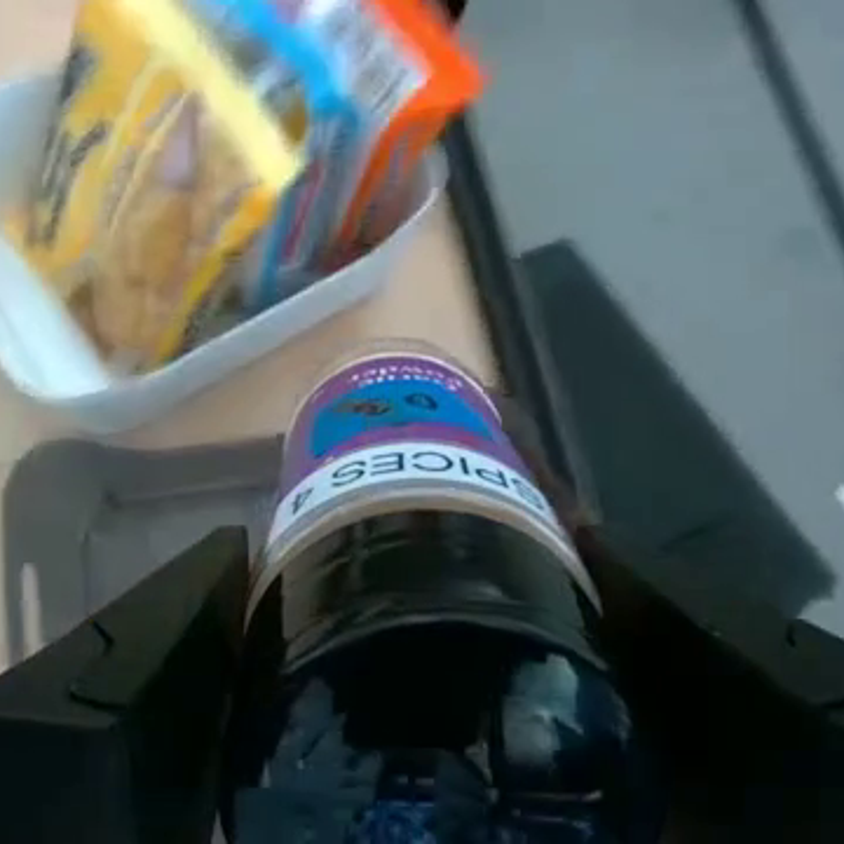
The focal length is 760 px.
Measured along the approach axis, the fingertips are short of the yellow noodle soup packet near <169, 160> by 208 mm.
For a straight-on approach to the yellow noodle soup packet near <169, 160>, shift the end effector 76 mm left and 50 mm up.
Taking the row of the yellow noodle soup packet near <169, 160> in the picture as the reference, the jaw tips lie below it.
